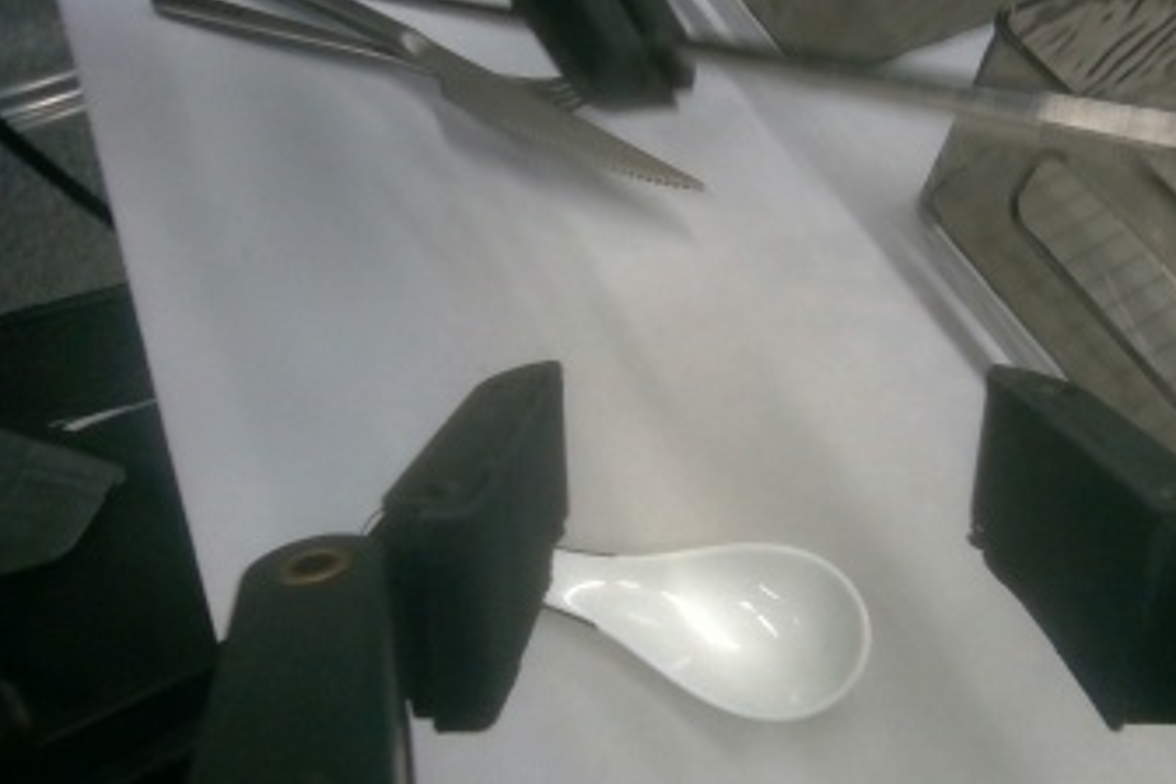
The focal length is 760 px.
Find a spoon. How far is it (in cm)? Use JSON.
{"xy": [743, 617], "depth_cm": 19.3}
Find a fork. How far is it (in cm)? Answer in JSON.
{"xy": [194, 8], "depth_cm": 29.1}
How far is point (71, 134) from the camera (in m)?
1.10
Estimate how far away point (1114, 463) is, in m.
0.08
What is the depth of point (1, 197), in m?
1.04
